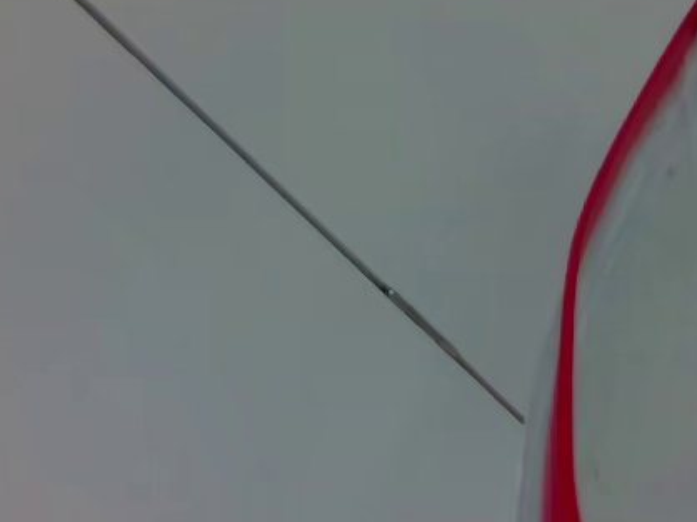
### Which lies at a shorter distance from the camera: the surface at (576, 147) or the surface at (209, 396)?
The closer one is the surface at (209, 396).

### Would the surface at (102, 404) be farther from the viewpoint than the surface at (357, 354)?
no

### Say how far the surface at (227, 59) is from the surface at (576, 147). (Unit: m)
Roughly 0.198 metres in a straight line.

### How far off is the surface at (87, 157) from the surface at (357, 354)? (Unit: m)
Straight line: 0.139 metres.

